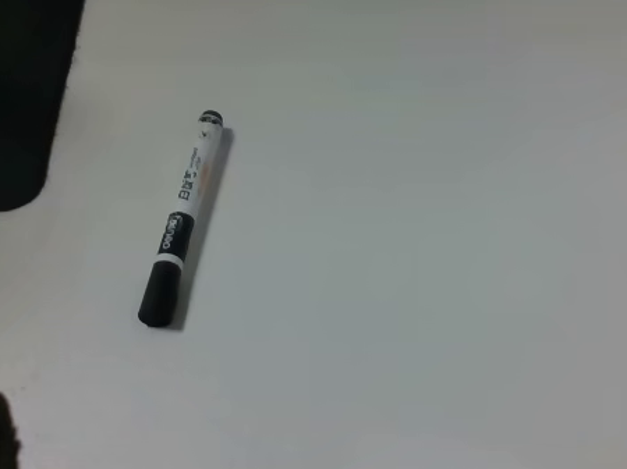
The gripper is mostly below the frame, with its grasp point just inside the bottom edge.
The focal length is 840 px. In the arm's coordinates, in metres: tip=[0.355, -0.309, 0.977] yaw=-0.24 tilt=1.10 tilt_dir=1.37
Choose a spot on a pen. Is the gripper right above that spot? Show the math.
Pen: at (159, 301)
Going straight down, the gripper lands: below the picture
Error right in the picture ≈ -0.094 m
Error up in the picture ≈ 0.190 m
Picture right, in the arm's axes = (cos(yaw), sin(yaw)) = (cos(-0.24), sin(-0.24)) = (0.971, -0.238)
Picture up, in the arm's axes = (-sin(yaw), cos(yaw)) = (0.238, 0.971)
Move = error right × picture right + error up × picture up = -0.094 × (0.971, -0.238) + 0.190 × (0.238, 0.971) = (-0.046, 0.207) m
Target = tip + move = (0.355, -0.309) + (-0.046, 0.207) = (0.309, -0.102) m
Distance to move = √((-0.046)² + 0.207²) = 0.212 m
Lined up (within 0.02 m)? 0.212 ≥ 0.02, so no
